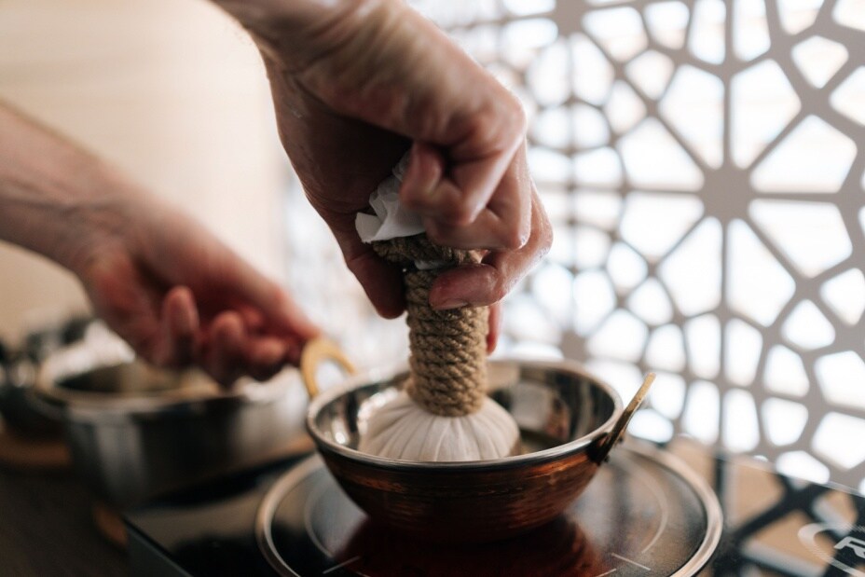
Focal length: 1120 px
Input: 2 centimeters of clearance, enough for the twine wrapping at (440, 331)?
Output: nope
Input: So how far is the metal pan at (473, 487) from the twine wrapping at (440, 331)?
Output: 7.8 centimeters
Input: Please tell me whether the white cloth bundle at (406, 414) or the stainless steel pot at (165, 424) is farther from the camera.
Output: the stainless steel pot
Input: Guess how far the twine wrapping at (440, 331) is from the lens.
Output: 53.0 centimeters
